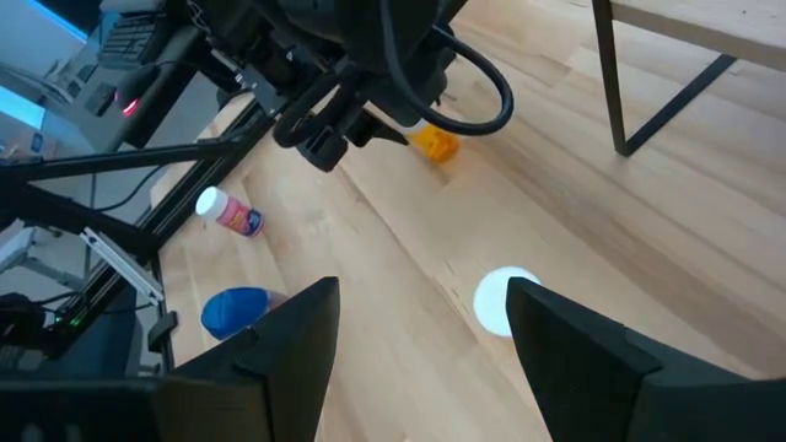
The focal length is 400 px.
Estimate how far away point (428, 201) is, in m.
0.401
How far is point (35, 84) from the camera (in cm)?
351.5
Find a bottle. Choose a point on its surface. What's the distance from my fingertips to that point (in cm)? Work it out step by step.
Where the fingertips would meet: pixel (428, 291), depth: about 10.9 cm
Bottle: pixel (219, 208), depth: about 48.3 cm
Ahead = object depth - fingertip depth = 48.3 - 10.9 = 37.4 cm
Right of the fingertips: about -21.8 cm
Down from the fingertips: about -3.8 cm
Distance = sqrt(ahead^2 + right^2 + down^2) = sqrt(37.4^2 + (-21.8)^2 + (-3.8)^2) = 43.5 cm
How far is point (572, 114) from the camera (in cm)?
35.4
